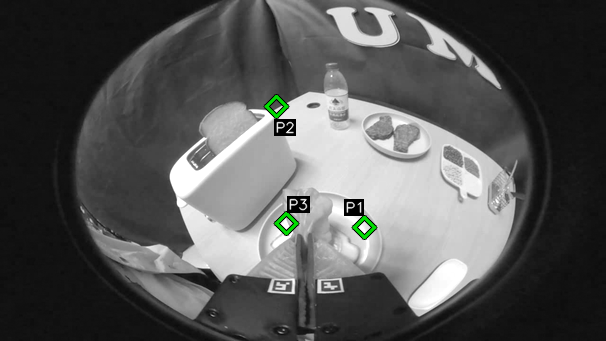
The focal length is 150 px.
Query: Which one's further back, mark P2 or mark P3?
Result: mark P2
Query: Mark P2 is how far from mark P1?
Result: 0.850 m
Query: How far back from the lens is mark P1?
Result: 0.239 m
